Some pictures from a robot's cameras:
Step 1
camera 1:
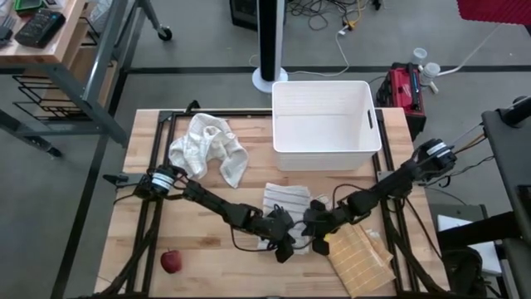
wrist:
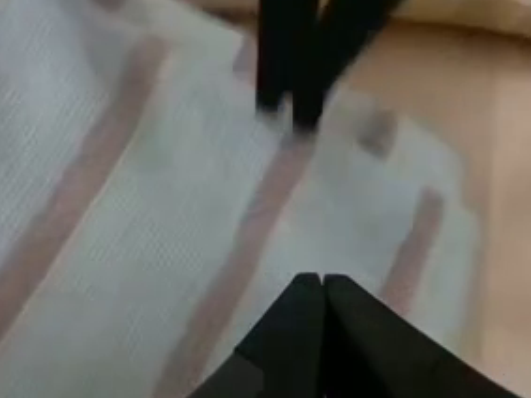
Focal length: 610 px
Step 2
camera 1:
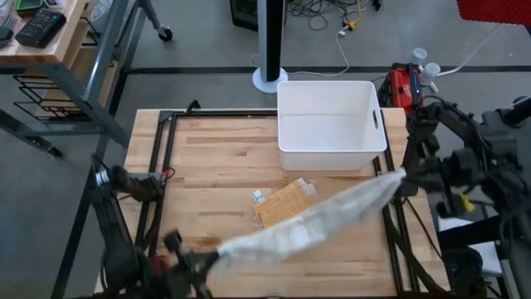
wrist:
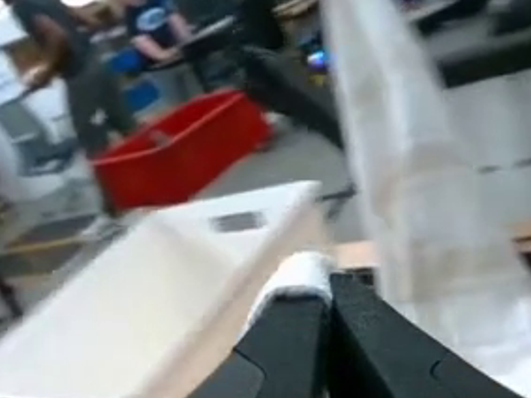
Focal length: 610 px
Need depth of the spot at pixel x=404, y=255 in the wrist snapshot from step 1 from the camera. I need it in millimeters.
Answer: roughly 158 millimeters
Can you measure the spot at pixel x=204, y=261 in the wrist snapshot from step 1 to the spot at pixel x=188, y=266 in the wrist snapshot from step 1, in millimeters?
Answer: roughly 4 millimeters
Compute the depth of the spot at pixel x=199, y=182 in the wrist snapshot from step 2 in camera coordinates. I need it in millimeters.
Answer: roughly 2017 millimeters
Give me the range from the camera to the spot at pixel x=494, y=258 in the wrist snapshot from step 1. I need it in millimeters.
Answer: roughly 180 millimeters
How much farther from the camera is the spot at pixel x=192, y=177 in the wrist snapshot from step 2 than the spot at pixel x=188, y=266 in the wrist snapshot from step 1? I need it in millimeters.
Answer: 1881 millimeters
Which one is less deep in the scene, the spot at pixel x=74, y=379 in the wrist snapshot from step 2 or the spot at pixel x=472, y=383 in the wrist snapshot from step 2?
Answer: the spot at pixel x=472, y=383 in the wrist snapshot from step 2
